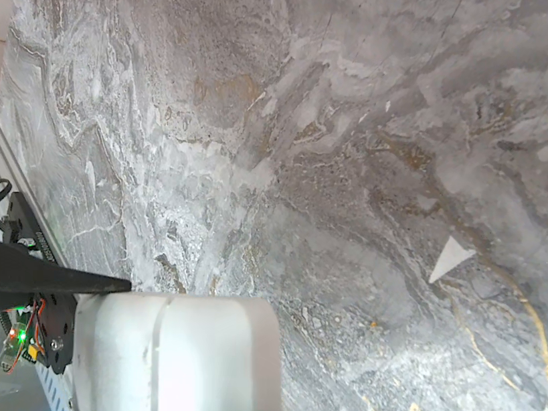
Taking depth into account, point (357, 283) and point (466, 249) are 4.8 cm apart.
In terms of distance to the camera, between point (170, 357) and point (379, 221) the larger belongs to point (379, 221).
The real-world distance between point (251, 304) and point (267, 255) is approximately 13.0 cm.
The depth of point (466, 249) is 17.2 cm.
Seen from the camera, point (78, 36) lies further off than point (267, 255) by about 14.7 cm.
The estimated distance from point (379, 221) to point (170, 357) is 10.8 cm.
In camera coordinates, point (251, 304) has a depth of 10.6 cm.
